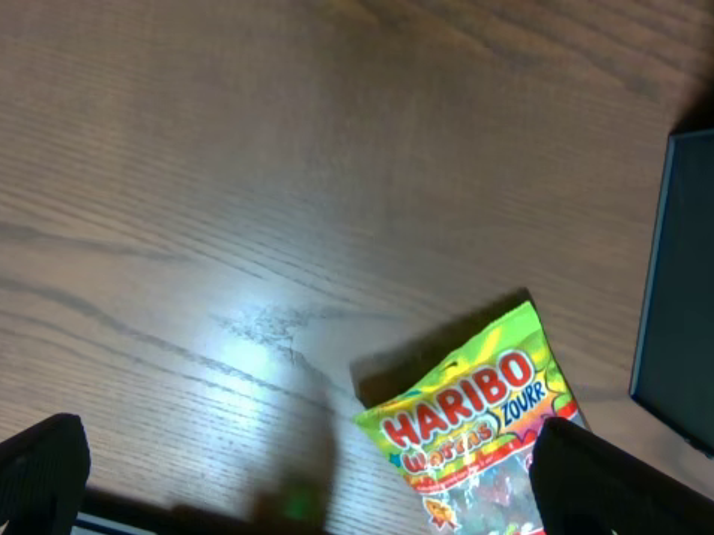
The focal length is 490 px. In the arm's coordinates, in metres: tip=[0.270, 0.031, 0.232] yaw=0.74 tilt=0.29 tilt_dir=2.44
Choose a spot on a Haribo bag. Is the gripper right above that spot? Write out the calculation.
Haribo bag: at (456, 431)
Going straight down, the gripper lands at: (317, 260)
Gap right in the image ≈ 0.096 m
Gap up in the image ≈ -0.110 m
Image right, in the arm's axes = (cos(yaw), sin(yaw)) = (cos(0.74), sin(0.74)) = (0.738, 0.674)
Image up, in the arm's axes = (-sin(yaw), cos(yaw)) = (-0.674, 0.738)
Move = gap right * image right + gap up * image up = 0.096 * (0.738, 0.674) + (-0.110) * (-0.674, 0.738) = (0.145, -0.016) m
Target = tip + move = (0.270, 0.031) + (0.145, -0.016) = (0.415, 0.015) m
Distance to move = sqrt(0.145^2 + (-0.016)^2) = 0.146 m
Lined up (within 0.02 m)? 0.146 >= 0.02, so no
